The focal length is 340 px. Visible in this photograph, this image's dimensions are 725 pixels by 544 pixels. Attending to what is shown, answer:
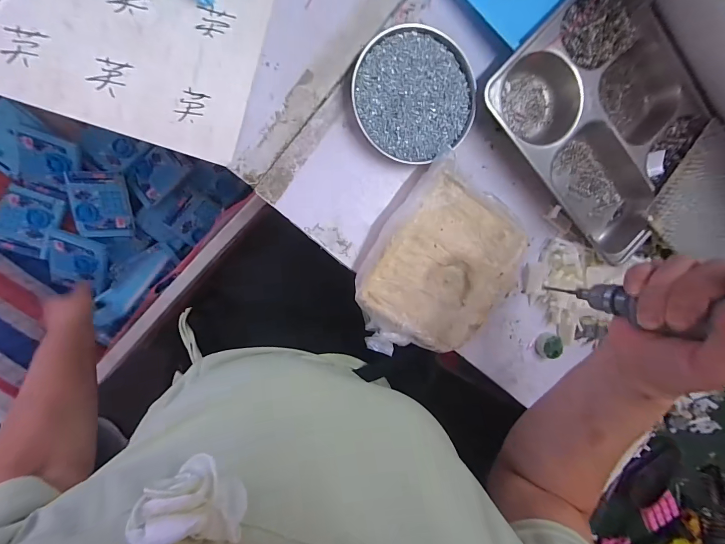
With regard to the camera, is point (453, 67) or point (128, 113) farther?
point (453, 67)

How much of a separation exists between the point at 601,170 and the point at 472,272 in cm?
22.2

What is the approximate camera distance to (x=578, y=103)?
0.40 m

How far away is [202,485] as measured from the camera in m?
0.18

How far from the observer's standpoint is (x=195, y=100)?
1.128 feet

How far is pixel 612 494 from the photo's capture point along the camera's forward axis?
53.5 cm

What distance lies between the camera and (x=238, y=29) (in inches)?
13.45

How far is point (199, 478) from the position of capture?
0.586ft

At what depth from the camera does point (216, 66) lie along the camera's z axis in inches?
13.50

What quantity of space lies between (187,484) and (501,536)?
0.742 ft

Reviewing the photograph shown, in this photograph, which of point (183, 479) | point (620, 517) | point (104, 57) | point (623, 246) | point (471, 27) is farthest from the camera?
point (620, 517)

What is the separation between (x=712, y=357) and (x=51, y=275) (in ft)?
4.03

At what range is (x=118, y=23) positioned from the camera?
325mm

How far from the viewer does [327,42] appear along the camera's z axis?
0.36m

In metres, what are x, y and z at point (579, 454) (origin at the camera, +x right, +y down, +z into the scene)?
(0.200, 0.168, 0.315)

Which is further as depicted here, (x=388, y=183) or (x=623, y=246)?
(x=623, y=246)

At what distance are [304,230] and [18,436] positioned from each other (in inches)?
14.27

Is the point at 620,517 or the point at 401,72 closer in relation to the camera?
the point at 401,72

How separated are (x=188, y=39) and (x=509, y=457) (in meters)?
0.55

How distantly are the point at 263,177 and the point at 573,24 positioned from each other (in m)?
0.38

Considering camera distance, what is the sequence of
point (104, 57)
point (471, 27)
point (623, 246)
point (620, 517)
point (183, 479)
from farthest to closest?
1. point (620, 517)
2. point (623, 246)
3. point (471, 27)
4. point (104, 57)
5. point (183, 479)

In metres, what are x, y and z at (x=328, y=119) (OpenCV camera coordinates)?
(-0.038, -0.167, 0.376)

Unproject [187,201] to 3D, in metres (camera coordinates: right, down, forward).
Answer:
(-0.462, -0.186, 0.907)
